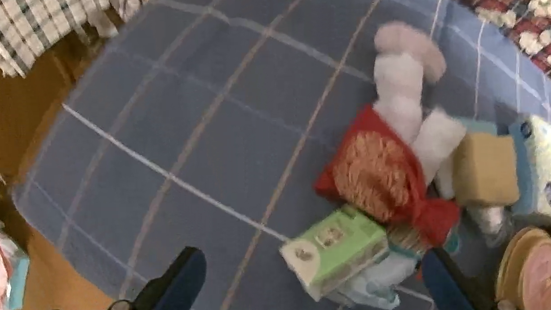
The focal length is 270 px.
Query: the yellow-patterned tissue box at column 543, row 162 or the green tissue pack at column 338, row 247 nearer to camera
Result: Looks like the green tissue pack.
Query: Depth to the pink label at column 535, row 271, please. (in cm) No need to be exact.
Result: Approximately 20cm.
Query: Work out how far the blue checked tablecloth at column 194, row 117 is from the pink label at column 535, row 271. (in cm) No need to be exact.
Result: Somewhere around 37cm.
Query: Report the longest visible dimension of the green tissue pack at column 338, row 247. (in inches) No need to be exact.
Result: 3in.
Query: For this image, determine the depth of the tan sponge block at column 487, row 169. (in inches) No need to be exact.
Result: That's 8in.
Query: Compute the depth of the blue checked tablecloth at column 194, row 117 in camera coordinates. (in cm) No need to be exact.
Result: Depth: 24cm.
